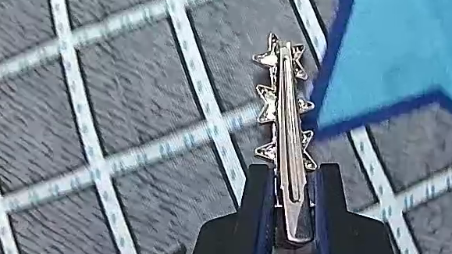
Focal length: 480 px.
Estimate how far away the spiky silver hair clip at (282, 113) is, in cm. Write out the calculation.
Real size ≈ 6.2 cm
Endpoints: (278, 38), (291, 245)
Size in pixels = √((291 - 278)² + (245 - 38)²) = 207 px
Distance from the camera = focal length · real size / size in pixels = 480 · 6.2 / 207 = 14.4 cm
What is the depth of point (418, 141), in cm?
14.6
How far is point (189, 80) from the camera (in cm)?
14.6
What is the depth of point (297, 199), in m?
0.13
